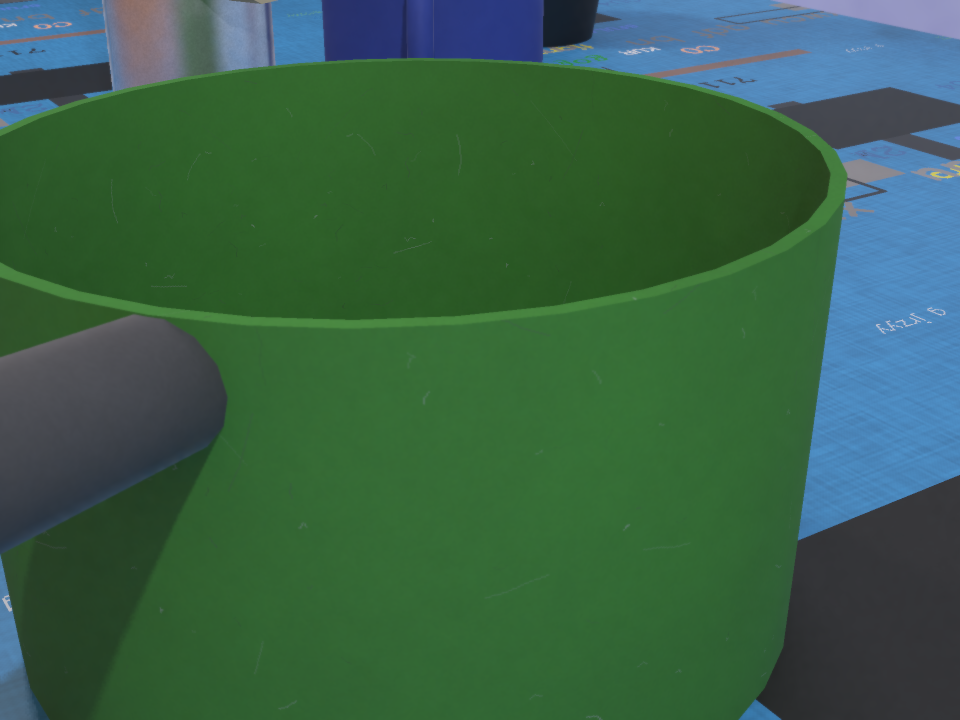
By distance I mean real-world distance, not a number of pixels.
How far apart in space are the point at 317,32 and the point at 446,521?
69.4 centimetres

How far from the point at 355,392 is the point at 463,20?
1.190 feet

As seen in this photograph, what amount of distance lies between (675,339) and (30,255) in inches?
6.06

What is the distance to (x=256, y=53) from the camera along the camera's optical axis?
42.5 centimetres

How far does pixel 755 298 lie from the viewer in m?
0.210

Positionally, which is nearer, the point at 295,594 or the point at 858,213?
the point at 295,594

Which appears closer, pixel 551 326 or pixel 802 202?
pixel 551 326

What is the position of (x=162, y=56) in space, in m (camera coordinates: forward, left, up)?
(0.412, 0.096, 0.092)

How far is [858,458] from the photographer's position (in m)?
0.347

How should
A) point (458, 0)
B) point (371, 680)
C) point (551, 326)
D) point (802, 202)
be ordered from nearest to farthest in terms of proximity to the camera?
1. point (551, 326)
2. point (371, 680)
3. point (802, 202)
4. point (458, 0)

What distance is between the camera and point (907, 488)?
1.093 feet

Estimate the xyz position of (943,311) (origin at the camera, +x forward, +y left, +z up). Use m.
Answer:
(0.434, -0.148, 0.015)

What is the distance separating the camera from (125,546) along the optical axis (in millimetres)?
213

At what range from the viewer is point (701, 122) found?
30.8cm

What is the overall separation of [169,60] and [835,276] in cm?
22.9

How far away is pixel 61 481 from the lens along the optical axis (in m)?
0.159

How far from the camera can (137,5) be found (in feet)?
1.338
